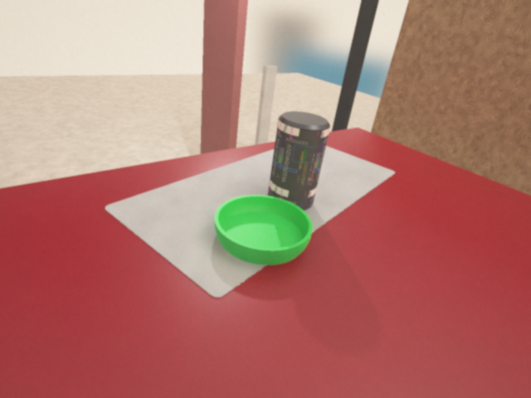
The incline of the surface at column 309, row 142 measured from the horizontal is 90°.
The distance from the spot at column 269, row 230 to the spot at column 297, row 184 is 73 millimetres.
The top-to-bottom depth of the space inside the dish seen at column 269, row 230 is 21 millimetres.
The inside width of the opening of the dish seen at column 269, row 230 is 105 millimetres.
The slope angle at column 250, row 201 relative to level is 84°.
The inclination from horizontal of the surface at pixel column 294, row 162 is 90°.
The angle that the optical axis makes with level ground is 30°.
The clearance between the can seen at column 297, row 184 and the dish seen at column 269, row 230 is 10 millimetres.
